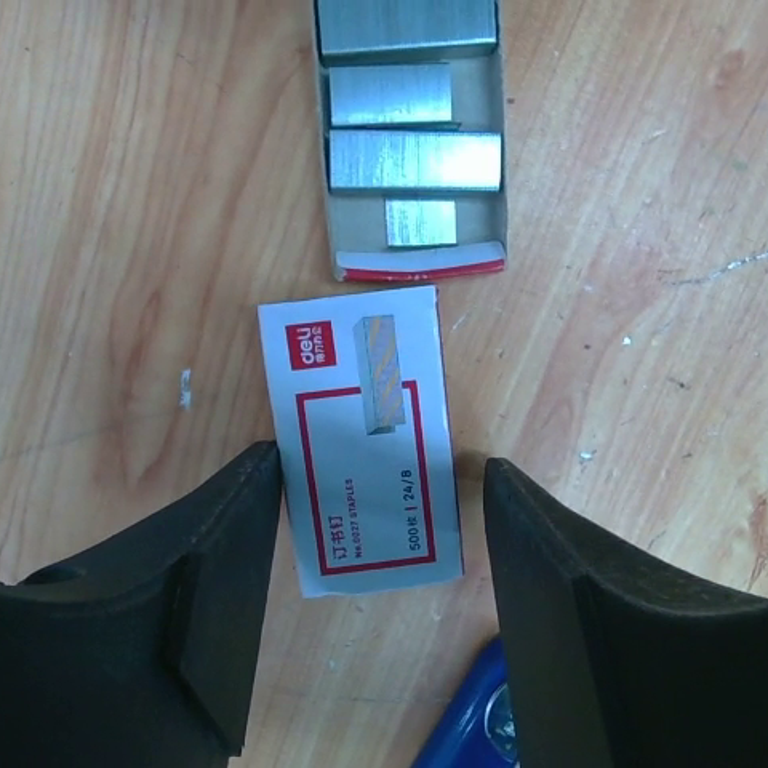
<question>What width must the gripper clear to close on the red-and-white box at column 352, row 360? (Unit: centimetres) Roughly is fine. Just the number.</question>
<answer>4</answer>
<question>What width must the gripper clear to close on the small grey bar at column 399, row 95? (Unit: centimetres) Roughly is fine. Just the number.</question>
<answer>1</answer>
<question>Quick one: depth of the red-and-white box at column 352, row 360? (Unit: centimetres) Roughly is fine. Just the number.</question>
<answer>14</answer>
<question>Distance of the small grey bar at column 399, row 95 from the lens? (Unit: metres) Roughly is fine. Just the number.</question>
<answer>0.13</answer>
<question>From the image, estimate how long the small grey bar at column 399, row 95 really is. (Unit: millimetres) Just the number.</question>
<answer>26</answer>
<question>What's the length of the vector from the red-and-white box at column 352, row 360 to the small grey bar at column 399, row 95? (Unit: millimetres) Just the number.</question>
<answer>57</answer>
